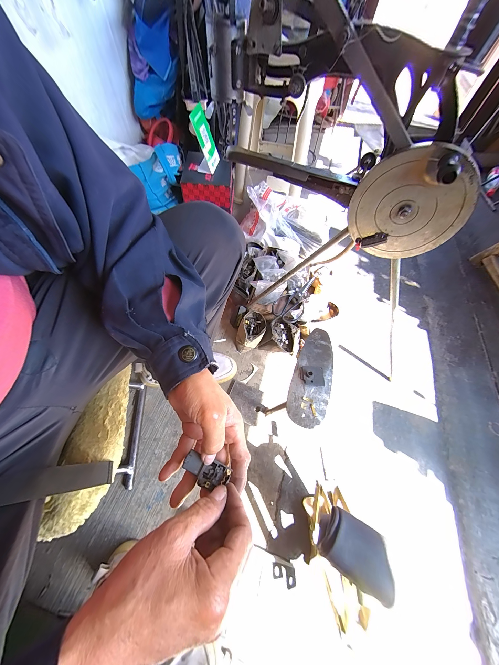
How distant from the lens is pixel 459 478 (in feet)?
1.749

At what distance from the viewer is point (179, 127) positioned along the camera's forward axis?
0.752 meters

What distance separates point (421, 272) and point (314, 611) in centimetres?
103.0

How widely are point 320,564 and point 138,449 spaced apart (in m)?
0.470

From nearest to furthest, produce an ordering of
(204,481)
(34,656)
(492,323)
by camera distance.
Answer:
(34,656), (204,481), (492,323)

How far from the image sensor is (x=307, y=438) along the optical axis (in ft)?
1.868

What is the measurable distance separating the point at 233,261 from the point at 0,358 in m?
0.285

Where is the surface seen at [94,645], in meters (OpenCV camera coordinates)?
(-0.094, 0.190, 0.132)

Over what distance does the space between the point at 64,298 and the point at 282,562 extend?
0.633 m

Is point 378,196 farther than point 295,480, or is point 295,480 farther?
point 295,480

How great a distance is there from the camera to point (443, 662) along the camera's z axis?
397mm

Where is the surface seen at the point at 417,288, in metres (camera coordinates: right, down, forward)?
(0.617, -0.162, 0.798)

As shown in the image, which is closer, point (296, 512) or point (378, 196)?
point (378, 196)

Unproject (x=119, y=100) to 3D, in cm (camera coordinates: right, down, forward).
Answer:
(-42.1, -75.3, 70.6)

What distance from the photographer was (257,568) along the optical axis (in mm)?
447

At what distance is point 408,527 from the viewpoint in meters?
0.492

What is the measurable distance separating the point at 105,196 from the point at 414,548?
0.829m

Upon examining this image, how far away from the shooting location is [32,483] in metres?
0.246

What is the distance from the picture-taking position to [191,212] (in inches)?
12.17

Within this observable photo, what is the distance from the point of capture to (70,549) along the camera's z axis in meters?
0.449

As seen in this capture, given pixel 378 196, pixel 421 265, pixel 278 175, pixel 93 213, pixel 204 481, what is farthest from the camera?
pixel 421 265

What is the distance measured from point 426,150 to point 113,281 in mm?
425

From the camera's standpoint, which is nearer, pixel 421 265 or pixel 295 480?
pixel 295 480
